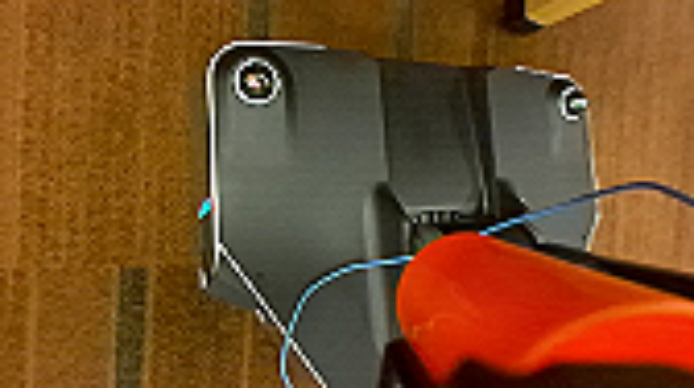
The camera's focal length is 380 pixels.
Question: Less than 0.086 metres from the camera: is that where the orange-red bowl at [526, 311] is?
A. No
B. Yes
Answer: A

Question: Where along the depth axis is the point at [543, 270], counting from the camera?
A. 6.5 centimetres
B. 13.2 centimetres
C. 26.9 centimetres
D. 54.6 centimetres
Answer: B

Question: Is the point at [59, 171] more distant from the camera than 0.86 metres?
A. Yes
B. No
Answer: B

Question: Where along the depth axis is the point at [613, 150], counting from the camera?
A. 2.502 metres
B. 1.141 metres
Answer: B

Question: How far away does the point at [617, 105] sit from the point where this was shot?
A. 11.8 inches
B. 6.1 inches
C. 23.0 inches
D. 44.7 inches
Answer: D

